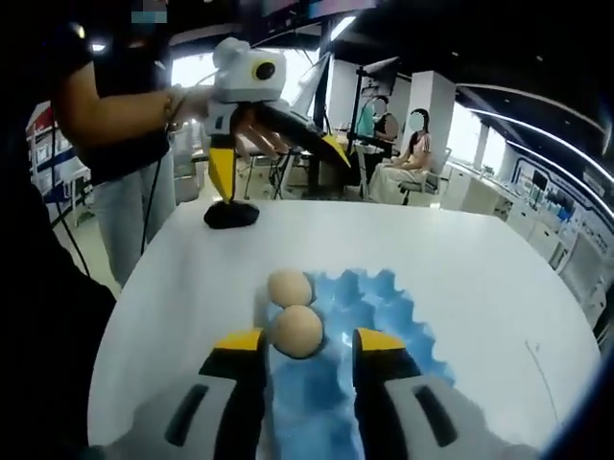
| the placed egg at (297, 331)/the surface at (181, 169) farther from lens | surface at (181, 169) |
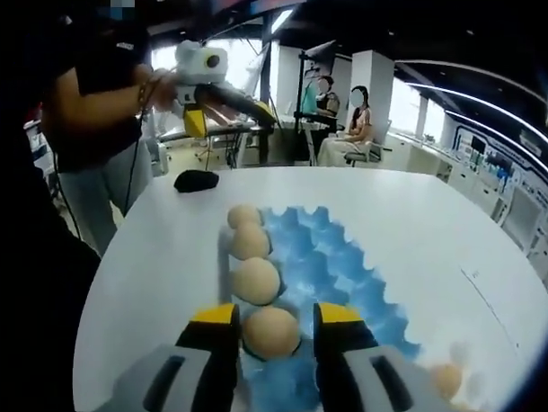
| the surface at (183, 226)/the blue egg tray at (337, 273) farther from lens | surface at (183, 226) |
